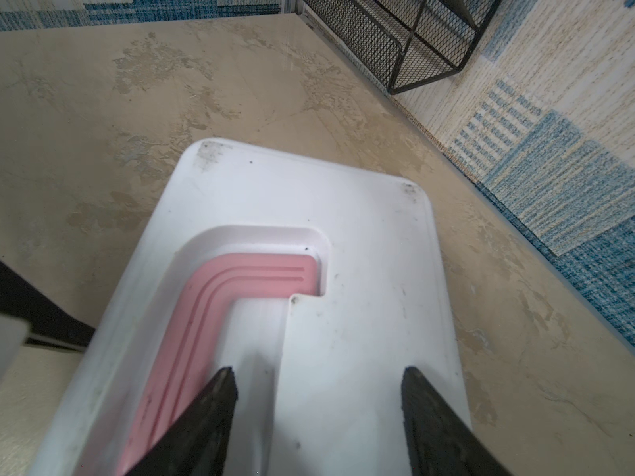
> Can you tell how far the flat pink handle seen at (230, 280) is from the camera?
Along the camera's viewing axis, the flat pink handle seen at (230, 280) is 11.4 centimetres out.
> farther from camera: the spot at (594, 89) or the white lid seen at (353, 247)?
As for the spot at (594, 89) and the white lid seen at (353, 247), the farther away is the spot at (594, 89).
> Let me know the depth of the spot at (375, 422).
Along the camera's viewing axis, the spot at (375, 422) is 9.4 centimetres out.
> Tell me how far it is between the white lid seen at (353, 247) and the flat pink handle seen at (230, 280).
The white lid seen at (353, 247) and the flat pink handle seen at (230, 280) are 5.6 centimetres apart.
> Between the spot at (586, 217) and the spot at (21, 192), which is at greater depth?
Looking at the spot at (586, 217) and the spot at (21, 192), the one further back is the spot at (586, 217).
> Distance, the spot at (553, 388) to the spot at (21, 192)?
As the crow flies, the spot at (553, 388) to the spot at (21, 192) is 51.1 centimetres.
